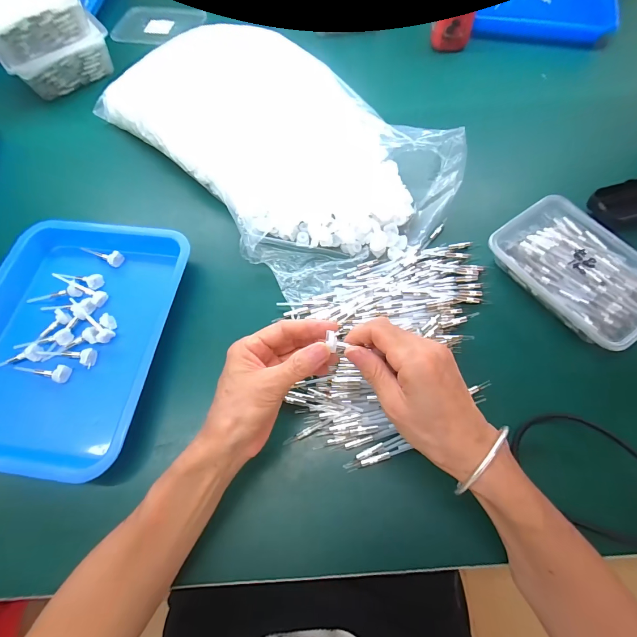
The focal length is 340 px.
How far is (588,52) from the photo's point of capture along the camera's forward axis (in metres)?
0.571

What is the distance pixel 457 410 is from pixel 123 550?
0.260m

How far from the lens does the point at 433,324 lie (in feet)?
1.162

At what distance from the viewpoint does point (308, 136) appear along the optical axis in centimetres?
47.1

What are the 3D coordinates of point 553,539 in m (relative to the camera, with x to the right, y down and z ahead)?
(0.165, 0.155, 0.236)

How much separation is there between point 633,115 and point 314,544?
0.746 metres

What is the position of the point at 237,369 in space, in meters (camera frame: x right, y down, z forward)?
(-0.064, 0.040, 0.268)

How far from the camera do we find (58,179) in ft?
1.776

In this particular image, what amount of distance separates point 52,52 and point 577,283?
83.5 cm

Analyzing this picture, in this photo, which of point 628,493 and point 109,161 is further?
point 109,161

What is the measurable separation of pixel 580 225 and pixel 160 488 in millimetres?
509

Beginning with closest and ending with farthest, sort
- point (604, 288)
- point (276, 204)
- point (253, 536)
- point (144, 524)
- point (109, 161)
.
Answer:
point (144, 524)
point (253, 536)
point (604, 288)
point (276, 204)
point (109, 161)

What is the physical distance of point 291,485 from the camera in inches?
12.75

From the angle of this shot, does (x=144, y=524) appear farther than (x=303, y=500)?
No

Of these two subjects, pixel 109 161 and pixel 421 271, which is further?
pixel 109 161

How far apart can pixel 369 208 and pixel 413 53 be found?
1.320 ft

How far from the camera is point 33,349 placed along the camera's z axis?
0.377 meters

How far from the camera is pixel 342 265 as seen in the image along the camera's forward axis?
1.357 ft

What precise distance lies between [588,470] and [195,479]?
0.368m

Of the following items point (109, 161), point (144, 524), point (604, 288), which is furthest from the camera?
point (109, 161)

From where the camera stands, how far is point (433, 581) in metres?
0.445

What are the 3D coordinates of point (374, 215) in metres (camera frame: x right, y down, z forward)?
(0.072, -0.132, 0.432)

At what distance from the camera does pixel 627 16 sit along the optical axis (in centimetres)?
61.4
